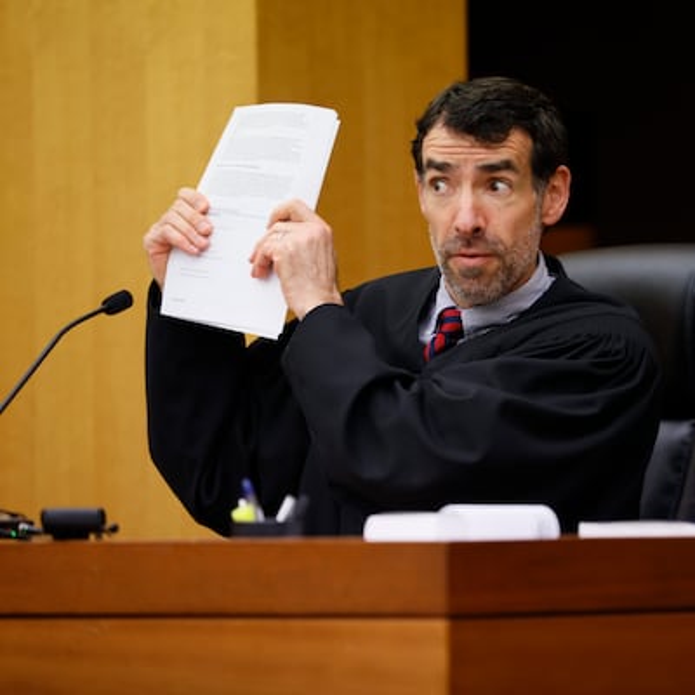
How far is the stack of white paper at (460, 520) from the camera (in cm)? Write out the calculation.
Opposite edges: (364, 522), (559, 522)
Physical span ≈ 21.4 cm
Span in pixels = 559 − 364 = 195 px
Focal length ≈ 6220 px
Distance = focal length × physical span ÷ span in pixels = 6220 × 21.4 ÷ 195 = 682.6 cm
